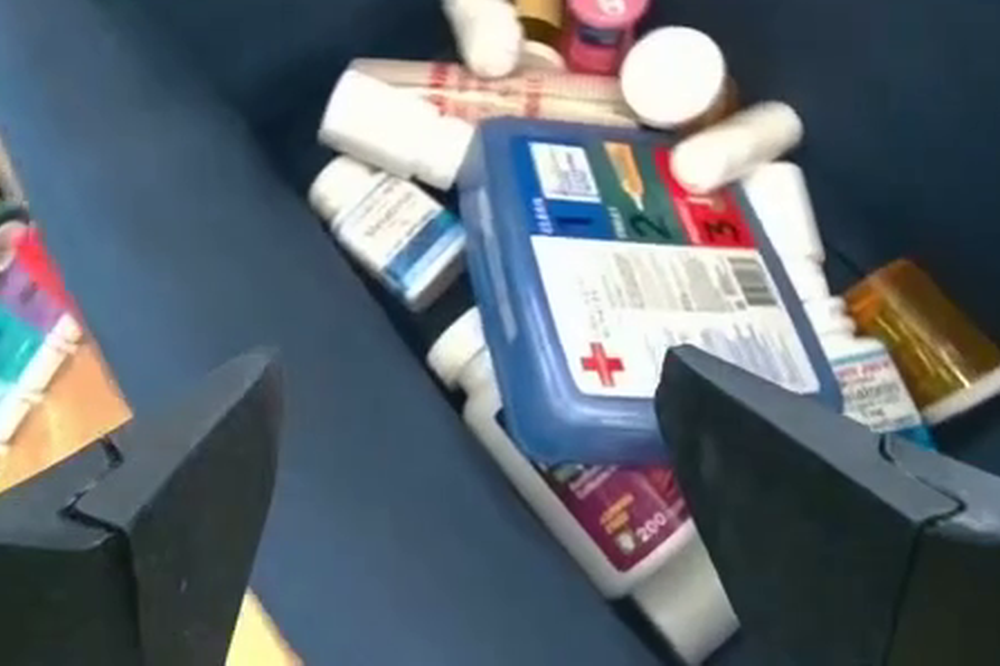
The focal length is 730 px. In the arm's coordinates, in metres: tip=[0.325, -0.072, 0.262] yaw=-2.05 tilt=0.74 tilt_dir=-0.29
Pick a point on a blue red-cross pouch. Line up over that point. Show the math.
Blue red-cross pouch: pixel (623, 287)
Spot straight below the gripper: (529, 487)
Error right in the picture ~ 0.041 m
Error up in the picture ~ 0.075 m
Picture right, in the arm's axes = (cos(yaw), sin(yaw)) = (cos(-2.05), sin(-2.05)) = (-0.461, -0.887)
Picture up, in the arm's axes = (-sin(yaw), cos(yaw)) = (0.887, -0.461)
Move = error right * picture right + error up * picture up = 0.041 * (-0.461, -0.887) + 0.075 * (0.887, -0.461) = (0.048, -0.071) m
New position = tip + move = (0.325, -0.072) + (0.048, -0.071) = (0.373, -0.143) m
Distance to move = sqrt(0.048**2 + (-0.071)**2) = 0.086 m
Lined up before moving (within 0.02 m)? 0.086 >= 0.02, so no
